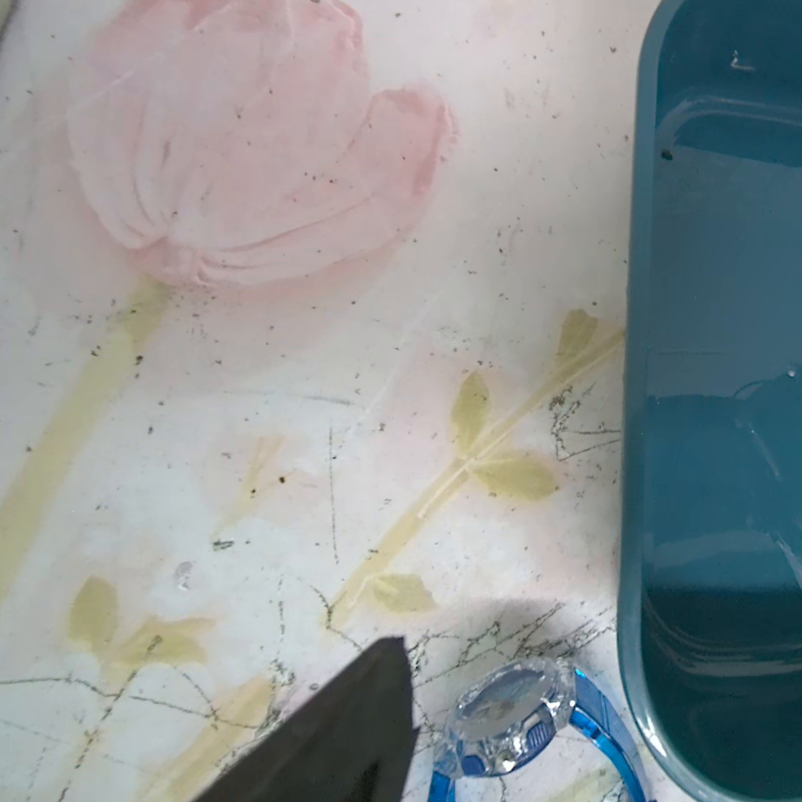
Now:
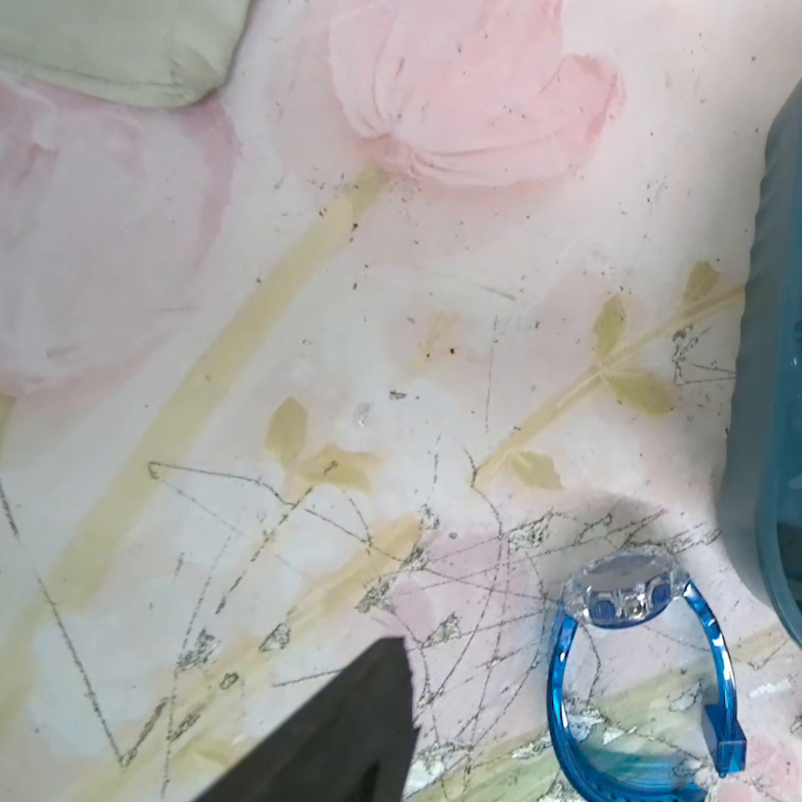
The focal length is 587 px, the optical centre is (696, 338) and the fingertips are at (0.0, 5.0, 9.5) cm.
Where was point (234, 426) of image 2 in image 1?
[28, 622]
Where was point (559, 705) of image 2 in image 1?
out of view
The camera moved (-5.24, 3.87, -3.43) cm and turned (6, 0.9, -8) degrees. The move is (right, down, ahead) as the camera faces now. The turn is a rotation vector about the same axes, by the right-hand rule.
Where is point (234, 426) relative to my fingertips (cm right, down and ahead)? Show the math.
In image 1: (28, 622)
Lens distortion: small
Without the rotation = (28, 622) rotated by (-6, -0.9, 8) degrees = (-69, 602)
Parallax in x = -69 - 234 = -303 px
Pixels from centre = -69 - 696 = -765 px
Depth = (focal length * move right - pixels from centre * move ahead) / parallax = (587 * (-5.24) - (-765) * (-3.43)) / (-303) = (-3075.88 - 2623.95) / (-303) = -5699.83 / (-303) = 18.8 cm
Right of the camera: about -14.8 cm
Down from the camera: about 2.6 cm
From the fingertips = (right, down, depth) - fingertips = (-14.8, 2.6, 18.8) - (0.0, 5.0, 9.5) = (-14.8, -2.4, 9.3) cm
Between the fingers? no
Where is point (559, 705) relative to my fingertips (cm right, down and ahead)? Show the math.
In image 1: out of view, so can't triangulate
Depth: about 19.2 cm
Right of the camera: about -4.5 cm
Down from the camera: about 11.2 cm
From the fingertips = (right, down, depth) - fingertips = (-4.5, 11.2, 19.2) - (0.0, 5.0, 9.5) = (-4.5, 6.2, 9.7) cm
Between the fingers? no
